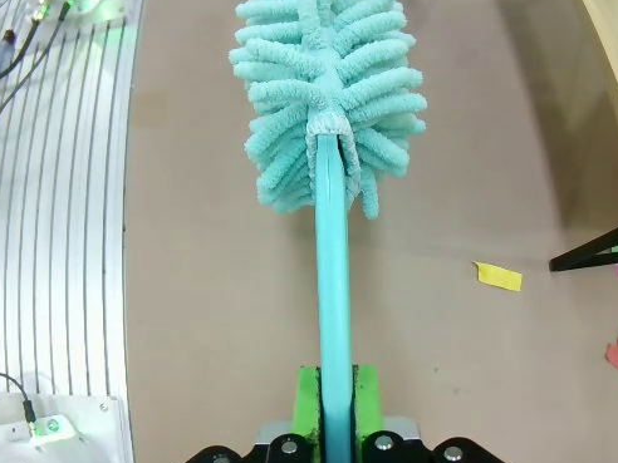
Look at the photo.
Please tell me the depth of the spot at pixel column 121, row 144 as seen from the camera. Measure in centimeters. 59.9 centimeters.
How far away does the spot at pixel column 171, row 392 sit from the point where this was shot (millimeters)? 379 millimeters.
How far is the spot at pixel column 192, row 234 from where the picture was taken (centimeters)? 41.1 centimeters.
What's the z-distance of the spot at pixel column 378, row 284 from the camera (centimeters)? 38.7 centimeters.
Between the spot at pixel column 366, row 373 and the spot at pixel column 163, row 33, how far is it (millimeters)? 468 millimeters.
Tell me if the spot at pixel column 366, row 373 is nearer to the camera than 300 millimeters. Yes.
